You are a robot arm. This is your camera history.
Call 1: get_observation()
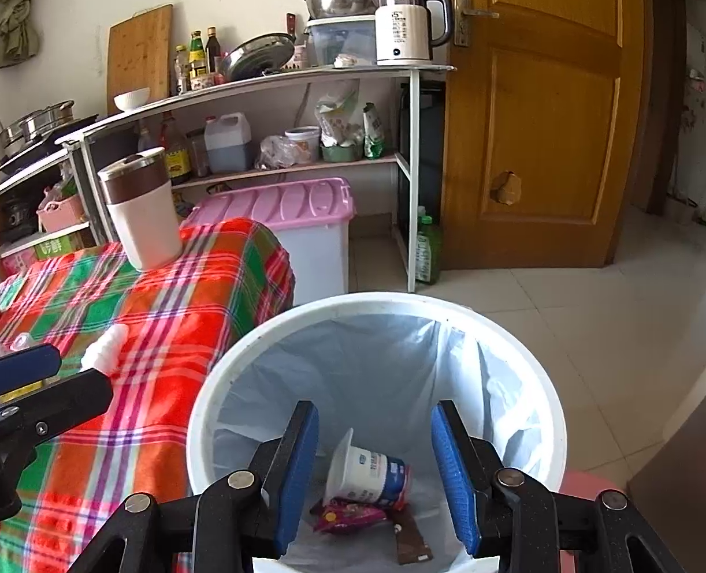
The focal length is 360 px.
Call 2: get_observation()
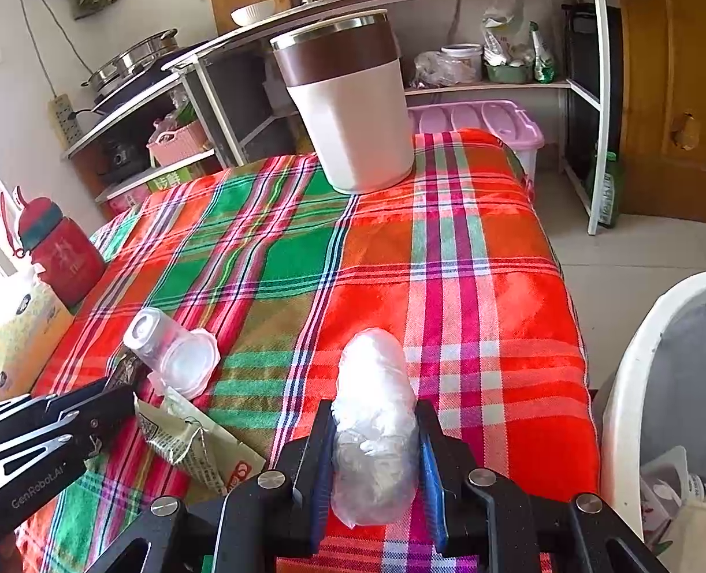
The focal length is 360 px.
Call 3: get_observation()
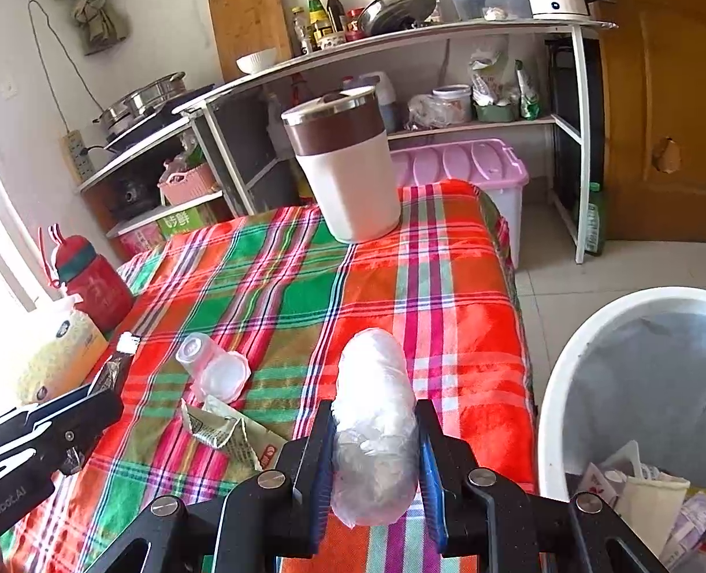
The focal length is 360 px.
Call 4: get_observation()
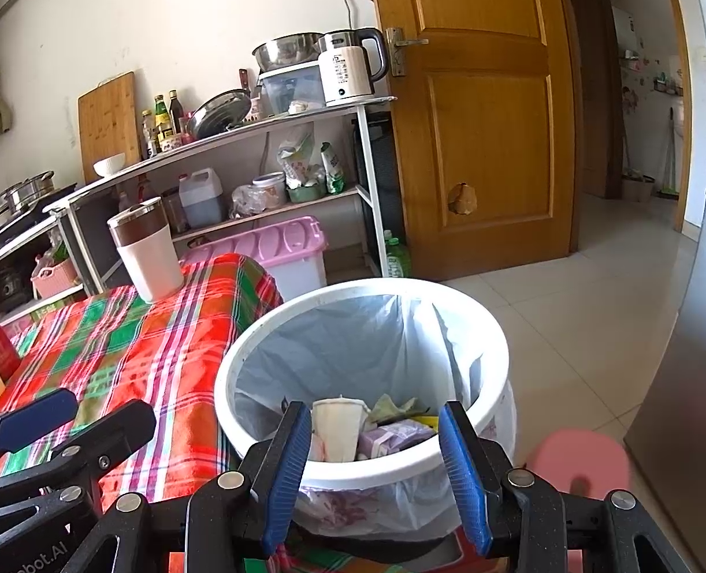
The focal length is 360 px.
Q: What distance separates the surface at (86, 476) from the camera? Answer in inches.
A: 2.9 inches
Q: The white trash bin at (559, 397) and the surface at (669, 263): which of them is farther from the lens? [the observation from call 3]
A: The surface at (669, 263)
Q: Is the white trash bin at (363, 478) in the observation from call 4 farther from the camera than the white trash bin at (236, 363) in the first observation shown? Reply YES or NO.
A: NO
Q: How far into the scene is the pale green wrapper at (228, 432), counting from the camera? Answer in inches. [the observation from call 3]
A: 7.5 inches
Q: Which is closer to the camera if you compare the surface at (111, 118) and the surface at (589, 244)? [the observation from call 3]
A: The surface at (589, 244)
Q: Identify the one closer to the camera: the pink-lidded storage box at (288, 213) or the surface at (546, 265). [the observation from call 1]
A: The pink-lidded storage box at (288, 213)
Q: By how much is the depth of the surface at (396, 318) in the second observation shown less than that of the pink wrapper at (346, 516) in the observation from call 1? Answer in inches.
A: 3.5 inches
